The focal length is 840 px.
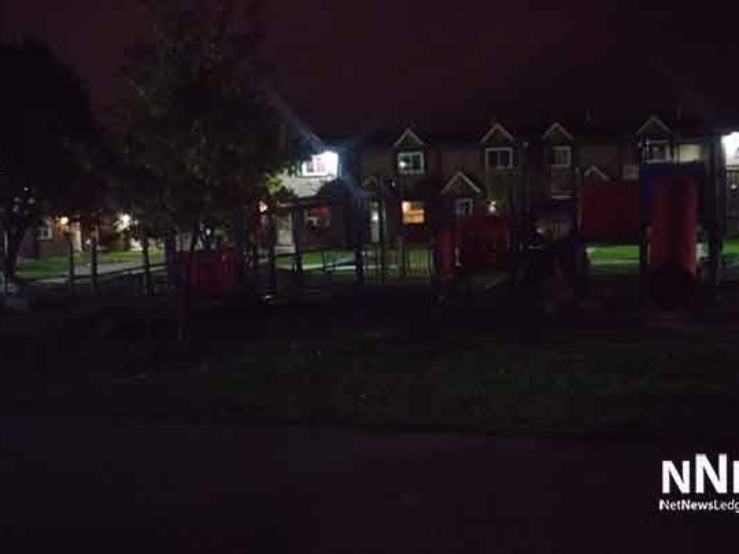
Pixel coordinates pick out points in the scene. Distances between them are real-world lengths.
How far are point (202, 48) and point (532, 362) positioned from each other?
24.1 ft

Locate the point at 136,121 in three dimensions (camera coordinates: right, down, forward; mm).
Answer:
(-3810, -2544, 13847)

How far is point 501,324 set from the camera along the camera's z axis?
51.9 feet

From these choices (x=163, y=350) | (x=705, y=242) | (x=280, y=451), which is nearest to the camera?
(x=280, y=451)

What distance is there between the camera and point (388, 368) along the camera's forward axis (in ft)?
41.2

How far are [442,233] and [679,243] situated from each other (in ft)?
22.5

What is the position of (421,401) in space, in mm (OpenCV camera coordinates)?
(654, 1556, 10588)

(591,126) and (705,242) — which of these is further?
(591,126)

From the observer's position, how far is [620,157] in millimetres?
51334

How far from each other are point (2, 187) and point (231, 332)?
1515cm

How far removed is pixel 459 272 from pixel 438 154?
3537 centimetres

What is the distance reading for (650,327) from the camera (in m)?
14.6

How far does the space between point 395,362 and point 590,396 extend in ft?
11.6

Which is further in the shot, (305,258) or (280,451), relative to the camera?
(305,258)

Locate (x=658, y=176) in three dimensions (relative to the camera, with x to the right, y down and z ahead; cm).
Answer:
(557, -194, 1622)

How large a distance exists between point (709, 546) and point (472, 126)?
2046 inches

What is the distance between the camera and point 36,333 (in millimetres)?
18111

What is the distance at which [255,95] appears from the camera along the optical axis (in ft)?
47.2

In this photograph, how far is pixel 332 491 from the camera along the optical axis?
7280 millimetres

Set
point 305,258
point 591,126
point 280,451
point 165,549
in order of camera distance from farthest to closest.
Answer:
1. point 591,126
2. point 305,258
3. point 280,451
4. point 165,549

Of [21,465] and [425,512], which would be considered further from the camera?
[21,465]

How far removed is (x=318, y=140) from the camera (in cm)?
5291

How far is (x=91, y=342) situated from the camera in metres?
16.5
